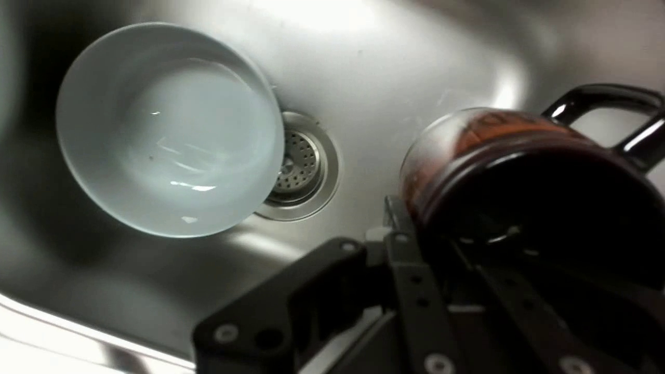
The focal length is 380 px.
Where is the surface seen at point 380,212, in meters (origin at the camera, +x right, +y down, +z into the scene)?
(0.048, 0.026, 0.406)

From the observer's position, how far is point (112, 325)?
299mm

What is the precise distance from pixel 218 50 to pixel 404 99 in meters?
0.173

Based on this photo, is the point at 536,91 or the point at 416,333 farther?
the point at 536,91

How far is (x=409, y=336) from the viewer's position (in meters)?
0.076

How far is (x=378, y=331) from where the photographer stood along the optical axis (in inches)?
3.52

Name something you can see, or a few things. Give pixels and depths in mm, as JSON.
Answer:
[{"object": "sink", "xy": [374, 68], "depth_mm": 357}, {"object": "drain", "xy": [300, 167], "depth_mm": 393}, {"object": "brown mug", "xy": [494, 132], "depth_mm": 143}]

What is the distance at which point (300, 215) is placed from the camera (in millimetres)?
410

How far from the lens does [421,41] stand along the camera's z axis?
1.141 feet

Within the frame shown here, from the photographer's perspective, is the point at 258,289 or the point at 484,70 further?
the point at 484,70

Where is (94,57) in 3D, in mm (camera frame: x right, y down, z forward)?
(-189, -103, 300)

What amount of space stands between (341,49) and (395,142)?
10.2cm

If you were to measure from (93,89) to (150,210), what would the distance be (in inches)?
4.56

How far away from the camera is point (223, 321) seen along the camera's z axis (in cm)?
8.8

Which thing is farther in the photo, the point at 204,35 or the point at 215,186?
the point at 215,186

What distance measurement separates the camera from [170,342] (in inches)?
12.02

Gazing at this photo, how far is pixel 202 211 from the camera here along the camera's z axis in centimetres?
37.1

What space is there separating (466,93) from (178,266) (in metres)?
0.348
